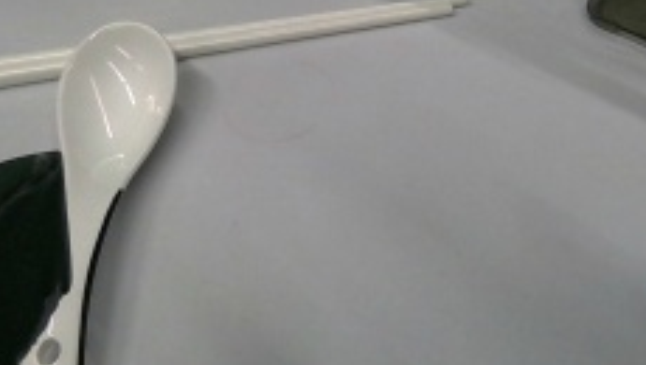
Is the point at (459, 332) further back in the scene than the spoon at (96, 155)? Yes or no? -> No.
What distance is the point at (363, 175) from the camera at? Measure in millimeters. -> 187
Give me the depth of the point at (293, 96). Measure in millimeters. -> 211
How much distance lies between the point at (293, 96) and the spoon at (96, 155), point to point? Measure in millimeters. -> 68
